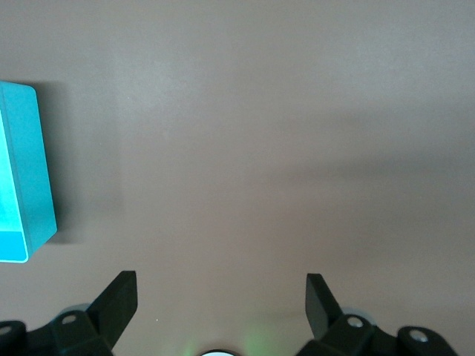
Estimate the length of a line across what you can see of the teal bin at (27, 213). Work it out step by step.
True size: about 31.2 cm
Opposite edges: (28, 86), (28, 259)
Apparent size = 259 - 86 = 173 px
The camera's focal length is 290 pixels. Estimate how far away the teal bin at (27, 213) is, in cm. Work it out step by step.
Depth = focal length * true size / apparent size = 290 * 31.2 / 173 = 52.3 cm
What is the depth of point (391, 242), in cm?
60.5
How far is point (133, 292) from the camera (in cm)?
15.0
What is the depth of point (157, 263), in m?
0.63
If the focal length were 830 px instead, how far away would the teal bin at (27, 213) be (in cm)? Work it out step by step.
Depth = focal length * true size / apparent size = 830 * 31.2 / 173 = 149.7 cm
